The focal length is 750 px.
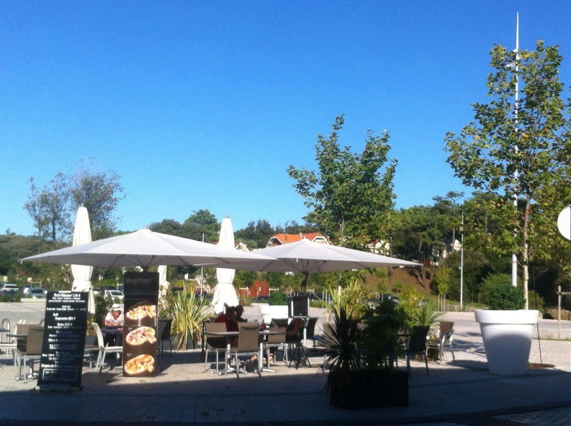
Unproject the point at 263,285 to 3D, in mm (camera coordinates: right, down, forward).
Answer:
(-1859, 6154, 63172)

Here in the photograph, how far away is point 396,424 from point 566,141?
31.1 feet

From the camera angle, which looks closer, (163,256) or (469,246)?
(163,256)

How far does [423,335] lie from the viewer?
1310cm

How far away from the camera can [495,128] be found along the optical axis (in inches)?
646

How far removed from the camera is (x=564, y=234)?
43.8 ft

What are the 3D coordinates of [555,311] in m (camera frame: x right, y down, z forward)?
(19.51, 7.12, 52.92)

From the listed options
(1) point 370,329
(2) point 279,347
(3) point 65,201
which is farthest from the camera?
(3) point 65,201

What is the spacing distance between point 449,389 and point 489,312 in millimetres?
2114

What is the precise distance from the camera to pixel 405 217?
58496 millimetres

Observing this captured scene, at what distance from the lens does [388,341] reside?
986cm

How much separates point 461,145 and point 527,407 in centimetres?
807

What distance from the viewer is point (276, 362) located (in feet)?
52.6

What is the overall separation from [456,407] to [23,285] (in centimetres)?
7749

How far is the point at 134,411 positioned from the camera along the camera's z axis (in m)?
9.47

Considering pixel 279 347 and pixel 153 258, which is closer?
pixel 153 258

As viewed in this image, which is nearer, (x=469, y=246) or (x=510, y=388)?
(x=510, y=388)

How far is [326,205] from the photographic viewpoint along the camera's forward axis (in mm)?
27772

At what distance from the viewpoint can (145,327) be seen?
1269 centimetres

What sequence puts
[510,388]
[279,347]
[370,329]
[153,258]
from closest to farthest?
[370,329] < [510,388] < [153,258] < [279,347]

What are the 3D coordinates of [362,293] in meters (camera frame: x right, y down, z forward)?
(1.94, 2.03, 18.85)

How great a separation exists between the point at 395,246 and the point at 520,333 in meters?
60.3

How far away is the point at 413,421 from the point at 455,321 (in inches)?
1312
